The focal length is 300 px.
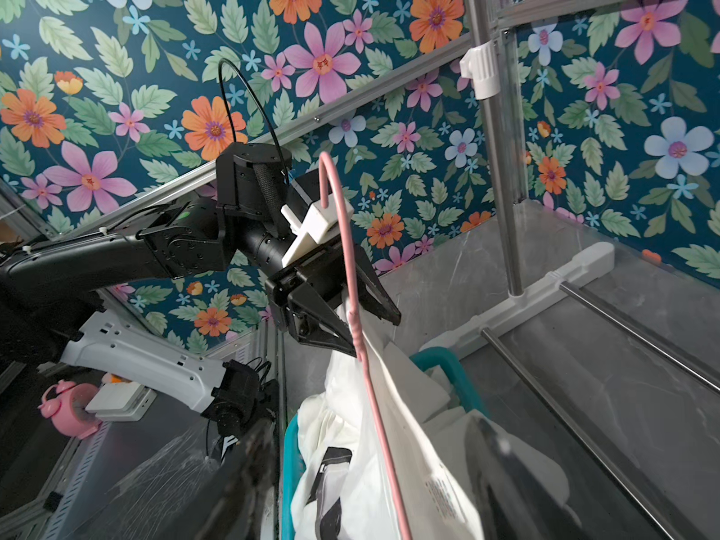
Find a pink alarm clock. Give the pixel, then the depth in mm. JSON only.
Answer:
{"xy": [64, 407], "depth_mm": 745}

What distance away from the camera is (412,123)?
70.4cm

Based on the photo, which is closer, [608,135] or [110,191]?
[608,135]

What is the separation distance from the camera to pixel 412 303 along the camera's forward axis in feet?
2.25

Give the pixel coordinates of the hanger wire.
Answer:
(382, 420)

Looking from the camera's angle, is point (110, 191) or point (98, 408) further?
point (98, 408)

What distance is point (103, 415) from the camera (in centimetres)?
77.9

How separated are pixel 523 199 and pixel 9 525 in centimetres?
135.6

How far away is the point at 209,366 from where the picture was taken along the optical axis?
1.607 feet

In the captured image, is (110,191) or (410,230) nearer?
(110,191)

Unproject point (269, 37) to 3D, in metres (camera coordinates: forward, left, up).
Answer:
(0.565, 0.172, 0.411)

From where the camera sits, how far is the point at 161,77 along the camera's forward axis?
562 mm

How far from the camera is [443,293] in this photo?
0.67m

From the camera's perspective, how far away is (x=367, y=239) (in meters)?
0.83

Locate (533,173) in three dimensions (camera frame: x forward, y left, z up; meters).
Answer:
(0.766, -0.441, 0.231)

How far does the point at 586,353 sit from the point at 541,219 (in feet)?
1.15

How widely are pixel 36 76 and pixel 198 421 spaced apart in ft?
2.22

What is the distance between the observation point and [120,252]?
0.34 meters

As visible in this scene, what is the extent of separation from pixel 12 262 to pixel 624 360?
0.79 metres
